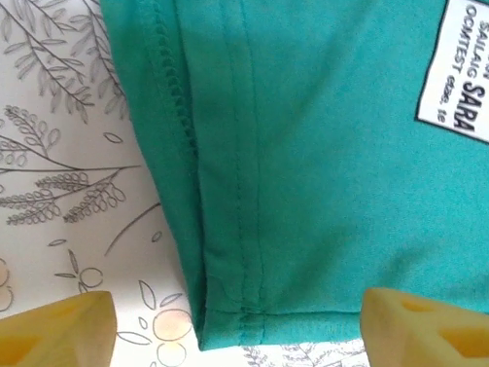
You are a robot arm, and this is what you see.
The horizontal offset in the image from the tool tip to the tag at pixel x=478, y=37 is 8.8 cm to the right.
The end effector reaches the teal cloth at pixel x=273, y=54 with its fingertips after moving 1.2 cm to the right, 5.2 cm up and 5.7 cm forward.
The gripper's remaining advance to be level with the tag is 7.4 cm.
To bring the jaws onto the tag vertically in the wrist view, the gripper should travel 5.5 cm up.
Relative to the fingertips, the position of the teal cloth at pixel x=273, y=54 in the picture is higher.
